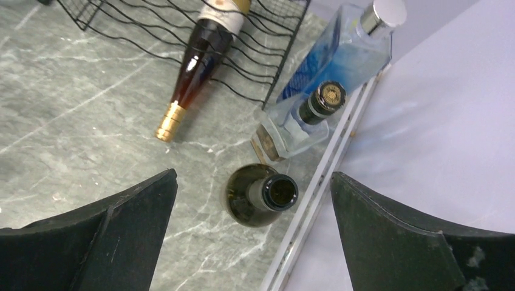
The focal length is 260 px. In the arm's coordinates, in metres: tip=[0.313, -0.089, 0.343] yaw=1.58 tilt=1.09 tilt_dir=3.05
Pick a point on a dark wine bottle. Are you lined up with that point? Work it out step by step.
Dark wine bottle: at (260, 194)
Where the gripper would land if it went straight down: (231, 188)
Error right in the picture ≈ 0.016 m
Error up in the picture ≈ -0.007 m
Picture right, in the arm's axes = (cos(yaw), sin(yaw)) = (cos(1.58), sin(1.58)) = (-0.009, 1.000)
Picture up, in the arm's axes = (-sin(yaw), cos(yaw)) = (-1.000, -0.009)
Move = error right · picture right + error up · picture up = 0.016 · (-0.009, 1.000) + (-0.007) · (-1.000, -0.009) = (0.007, 0.016) m
Goal = tip + move = (0.313, -0.089) + (0.007, 0.016) = (0.320, -0.073) m
Distance to move = √(0.007² + 0.016²) = 0.017 m
Lined up (within 0.02 m)? 0.017 < 0.02, so yes
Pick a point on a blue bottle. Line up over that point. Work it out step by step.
Blue bottle: at (349, 54)
Where the gripper would land if it went straight down: (231, 188)
Error right in the picture ≈ 0.109 m
Error up in the picture ≈ 0.131 m
Picture right, in the arm's axes = (cos(yaw), sin(yaw)) = (cos(1.58), sin(1.58)) = (-0.009, 1.000)
Picture up, in the arm's axes = (-sin(yaw), cos(yaw)) = (-1.000, -0.009)
Move = error right · picture right + error up · picture up = 0.109 · (-0.009, 1.000) + 0.131 · (-1.000, -0.009) = (-0.132, 0.108) m
Goal = tip + move = (0.313, -0.089) + (-0.132, 0.108) = (0.181, 0.019) m
Distance to move = √((-0.132)² + 0.108²) = 0.171 m
Lined up before moving (within 0.02 m)? 0.171 ≥ 0.02, so no
